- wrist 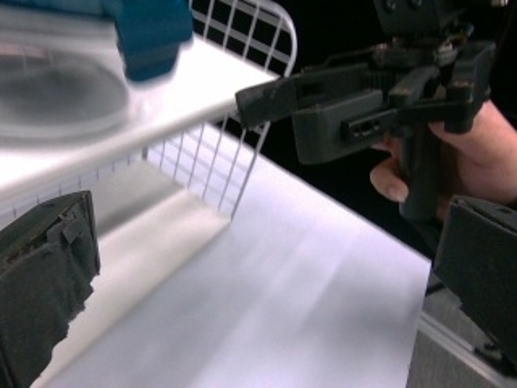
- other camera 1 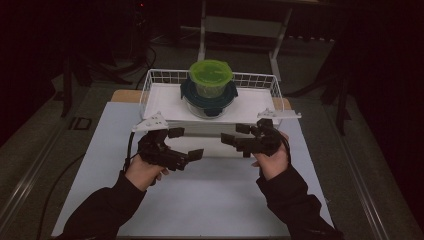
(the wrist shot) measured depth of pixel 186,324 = 33 cm
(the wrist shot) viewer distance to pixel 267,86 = 22 cm
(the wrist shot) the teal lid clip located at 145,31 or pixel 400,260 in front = the teal lid clip located at 145,31
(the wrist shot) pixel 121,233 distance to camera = 36 cm
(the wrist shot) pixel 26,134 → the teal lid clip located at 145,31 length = 7 cm
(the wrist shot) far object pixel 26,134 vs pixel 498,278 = pixel 26,134
